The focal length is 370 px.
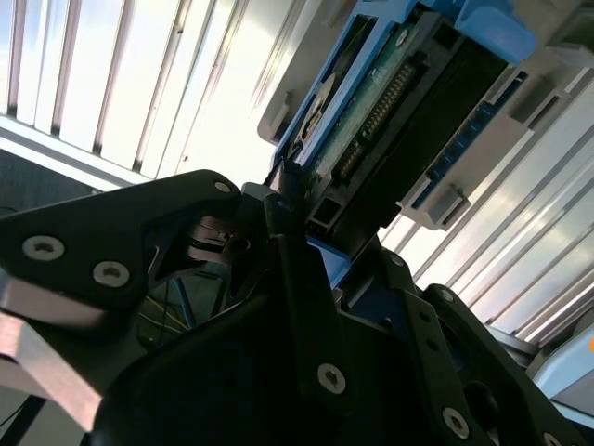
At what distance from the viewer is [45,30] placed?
0.301m

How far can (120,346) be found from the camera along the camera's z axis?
0.225ft

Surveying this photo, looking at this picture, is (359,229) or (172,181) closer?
(172,181)

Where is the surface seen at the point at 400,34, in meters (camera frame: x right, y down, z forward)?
(0.033, -0.058, 0.115)

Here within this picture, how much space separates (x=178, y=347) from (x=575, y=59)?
33.9 cm

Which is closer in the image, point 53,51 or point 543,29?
point 543,29

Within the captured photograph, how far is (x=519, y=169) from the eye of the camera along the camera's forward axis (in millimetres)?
345

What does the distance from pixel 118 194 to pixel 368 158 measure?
73 mm

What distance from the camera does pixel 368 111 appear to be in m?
0.114

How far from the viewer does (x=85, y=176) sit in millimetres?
366

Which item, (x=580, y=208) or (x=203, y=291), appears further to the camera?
(x=203, y=291)

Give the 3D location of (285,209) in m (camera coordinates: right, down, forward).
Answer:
(-0.003, -0.003, 0.118)

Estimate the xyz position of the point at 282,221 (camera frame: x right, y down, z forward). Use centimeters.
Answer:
(-0.4, 0.0, 11.1)

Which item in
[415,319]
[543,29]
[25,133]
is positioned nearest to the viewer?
[415,319]

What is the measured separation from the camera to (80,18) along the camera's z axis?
295 millimetres

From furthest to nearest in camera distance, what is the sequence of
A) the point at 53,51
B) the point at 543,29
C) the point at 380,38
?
the point at 53,51
the point at 543,29
the point at 380,38

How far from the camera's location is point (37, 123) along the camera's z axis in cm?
34.1

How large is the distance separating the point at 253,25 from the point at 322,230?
23.4 centimetres

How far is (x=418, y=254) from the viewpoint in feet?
1.313

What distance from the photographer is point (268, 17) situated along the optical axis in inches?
11.41

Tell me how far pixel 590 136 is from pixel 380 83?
321 mm

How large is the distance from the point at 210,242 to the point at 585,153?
0.376 meters

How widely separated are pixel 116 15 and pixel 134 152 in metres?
0.117
